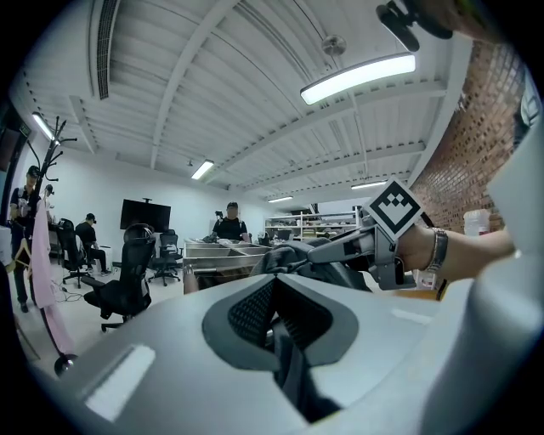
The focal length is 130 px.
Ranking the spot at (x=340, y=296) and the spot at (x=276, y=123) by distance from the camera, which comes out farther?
spot at (x=276, y=123)
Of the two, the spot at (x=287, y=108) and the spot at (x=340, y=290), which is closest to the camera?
spot at (x=340, y=290)
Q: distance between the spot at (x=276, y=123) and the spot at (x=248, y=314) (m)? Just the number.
2.723
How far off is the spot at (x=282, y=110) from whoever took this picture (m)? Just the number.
1.866
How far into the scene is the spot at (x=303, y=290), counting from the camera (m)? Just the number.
0.078
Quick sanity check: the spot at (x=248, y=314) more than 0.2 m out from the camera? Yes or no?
No
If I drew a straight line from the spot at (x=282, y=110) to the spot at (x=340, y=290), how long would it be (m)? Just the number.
2.563
